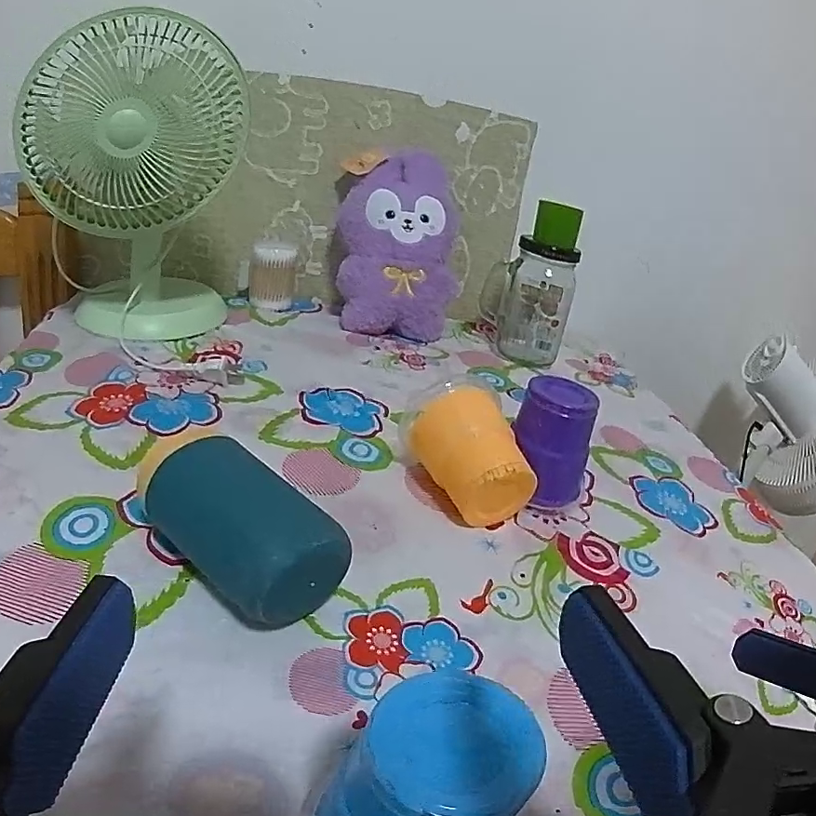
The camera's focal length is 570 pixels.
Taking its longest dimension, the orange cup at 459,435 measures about 9.6 cm.
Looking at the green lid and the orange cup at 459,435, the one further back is the green lid.
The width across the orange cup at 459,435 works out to 5.9 cm.
